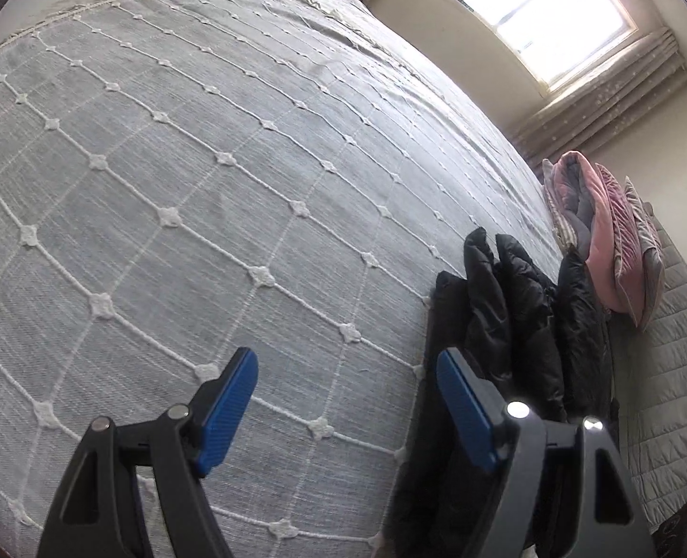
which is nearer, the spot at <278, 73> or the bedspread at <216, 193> the bedspread at <216, 193>
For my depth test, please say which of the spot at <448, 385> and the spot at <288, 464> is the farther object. the spot at <288, 464>
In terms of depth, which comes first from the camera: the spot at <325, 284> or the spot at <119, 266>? the spot at <119, 266>
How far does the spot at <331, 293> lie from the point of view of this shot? 20.7 cm
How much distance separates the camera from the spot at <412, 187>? 34.0 cm
